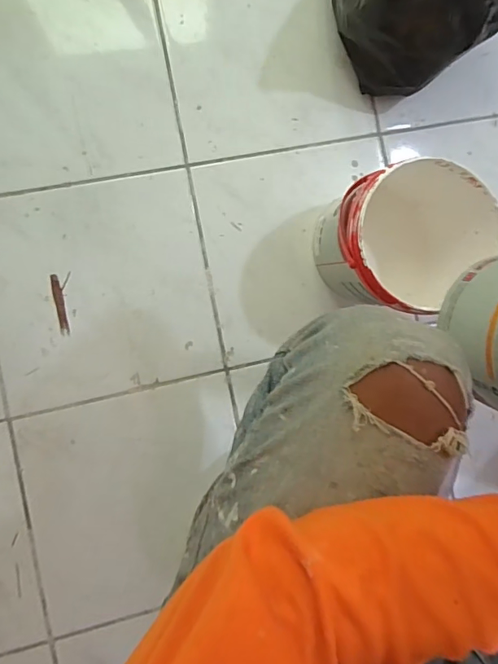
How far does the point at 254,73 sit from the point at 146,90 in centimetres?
15.9

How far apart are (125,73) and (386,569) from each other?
660mm

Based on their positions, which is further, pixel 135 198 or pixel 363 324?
pixel 135 198

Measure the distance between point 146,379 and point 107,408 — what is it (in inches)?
2.45

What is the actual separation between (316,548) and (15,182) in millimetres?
594

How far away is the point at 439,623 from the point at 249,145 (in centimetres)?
58.0

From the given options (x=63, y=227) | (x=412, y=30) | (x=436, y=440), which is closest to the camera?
(x=436, y=440)

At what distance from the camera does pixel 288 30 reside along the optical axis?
0.62 m

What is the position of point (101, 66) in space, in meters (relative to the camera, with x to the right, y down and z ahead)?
(-0.213, -0.384, 0.611)

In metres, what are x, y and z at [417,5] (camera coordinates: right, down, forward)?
(0.196, -0.378, 0.478)

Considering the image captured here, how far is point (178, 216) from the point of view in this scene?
64.2 cm

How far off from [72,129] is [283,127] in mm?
303

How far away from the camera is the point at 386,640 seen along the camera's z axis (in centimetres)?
23.9

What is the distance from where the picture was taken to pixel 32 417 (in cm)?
64.6

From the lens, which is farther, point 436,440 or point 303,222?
point 303,222

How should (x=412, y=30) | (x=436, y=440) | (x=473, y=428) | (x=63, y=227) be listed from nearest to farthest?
(x=436, y=440) → (x=412, y=30) → (x=63, y=227) → (x=473, y=428)

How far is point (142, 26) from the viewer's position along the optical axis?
604mm

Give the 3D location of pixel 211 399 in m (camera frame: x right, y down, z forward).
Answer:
(-0.054, 0.089, 0.679)

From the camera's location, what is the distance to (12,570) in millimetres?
668

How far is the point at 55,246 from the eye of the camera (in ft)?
2.04

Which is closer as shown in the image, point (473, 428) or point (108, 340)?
point (108, 340)

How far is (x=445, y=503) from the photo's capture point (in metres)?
0.27

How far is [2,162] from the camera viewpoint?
60.9cm
